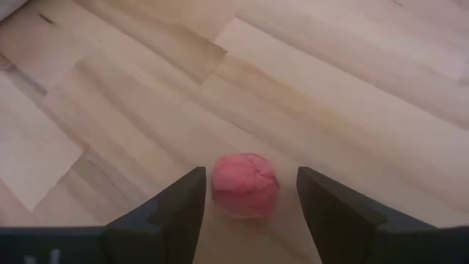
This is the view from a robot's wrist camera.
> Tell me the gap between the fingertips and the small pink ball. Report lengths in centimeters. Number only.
0.8
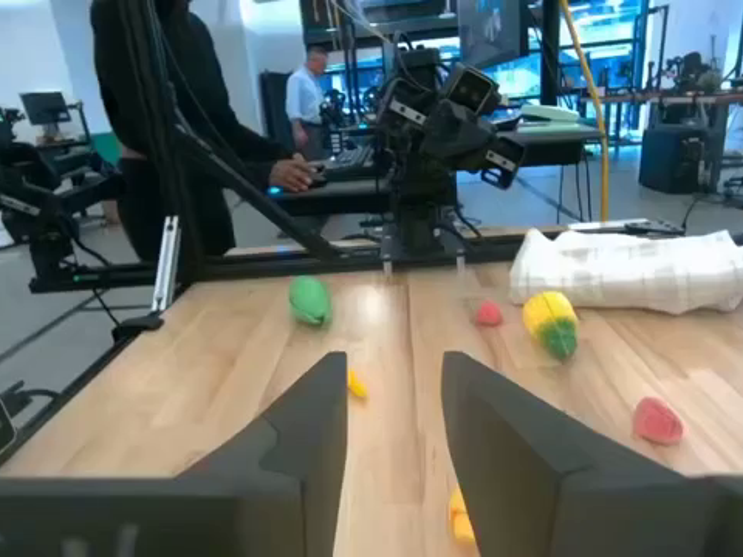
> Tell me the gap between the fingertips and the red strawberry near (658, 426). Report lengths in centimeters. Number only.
32.3
